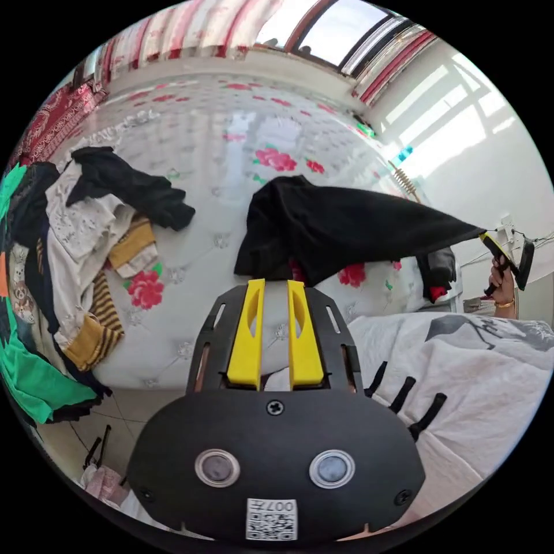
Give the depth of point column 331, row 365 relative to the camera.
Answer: ~2.6 in.
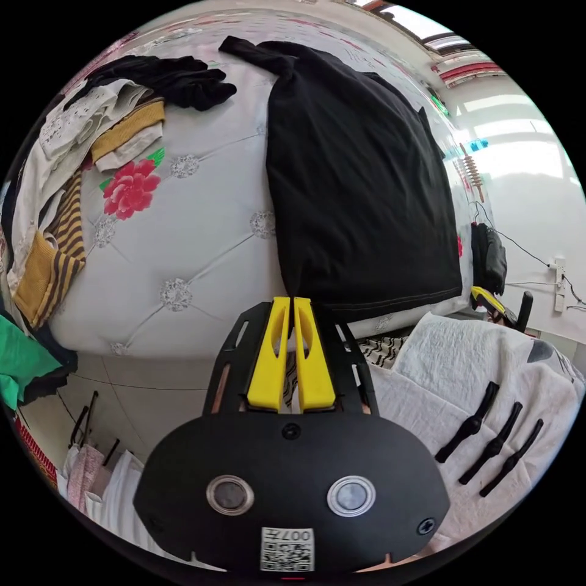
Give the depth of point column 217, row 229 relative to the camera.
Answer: ~6.1 in.
